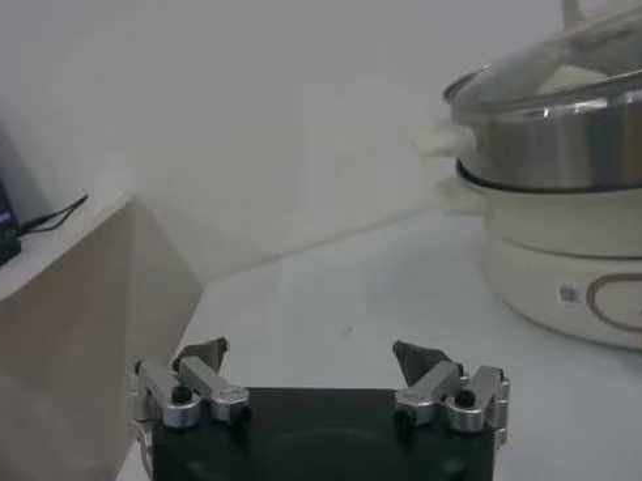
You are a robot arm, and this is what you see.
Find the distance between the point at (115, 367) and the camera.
The distance from the camera to the point at (115, 367) is 33.8 inches.
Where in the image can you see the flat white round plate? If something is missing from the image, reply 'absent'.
absent
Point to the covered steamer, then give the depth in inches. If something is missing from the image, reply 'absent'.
(607, 145), 11.2 inches
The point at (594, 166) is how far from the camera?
The camera sees the point at (594, 166) at a depth of 11.6 inches.
